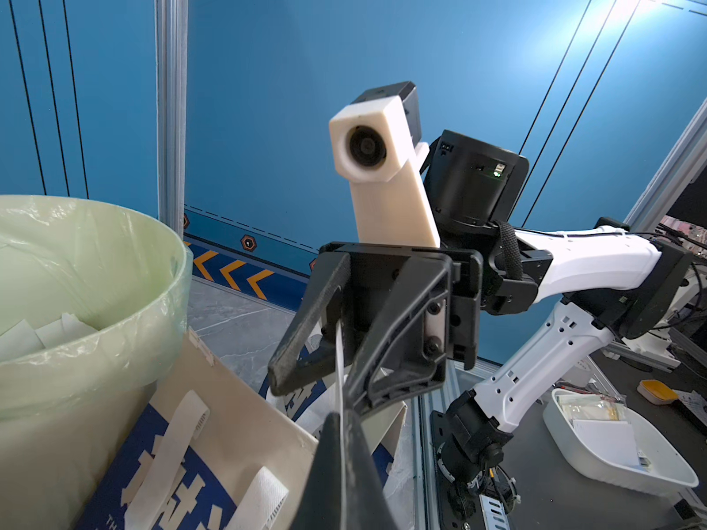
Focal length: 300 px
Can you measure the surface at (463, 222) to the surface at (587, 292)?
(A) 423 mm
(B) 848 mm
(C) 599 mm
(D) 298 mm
(D) 298 mm

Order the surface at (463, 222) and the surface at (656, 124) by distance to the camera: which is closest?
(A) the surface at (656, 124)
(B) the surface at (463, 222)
(B) the surface at (463, 222)

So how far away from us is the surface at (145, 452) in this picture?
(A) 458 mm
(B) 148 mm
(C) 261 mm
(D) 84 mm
(C) 261 mm

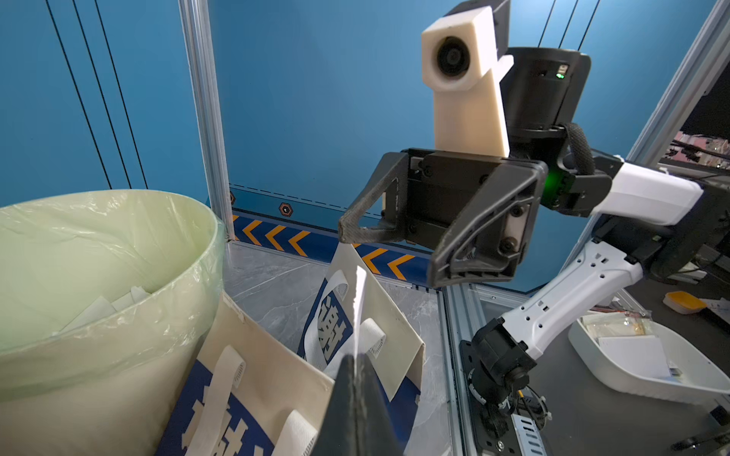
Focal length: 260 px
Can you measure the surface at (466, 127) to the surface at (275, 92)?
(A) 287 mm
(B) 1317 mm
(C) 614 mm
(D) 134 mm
(C) 614 mm

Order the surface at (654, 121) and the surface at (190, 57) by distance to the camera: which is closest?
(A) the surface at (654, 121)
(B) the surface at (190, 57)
(A) the surface at (654, 121)

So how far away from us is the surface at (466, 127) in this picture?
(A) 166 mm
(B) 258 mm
(A) 166 mm

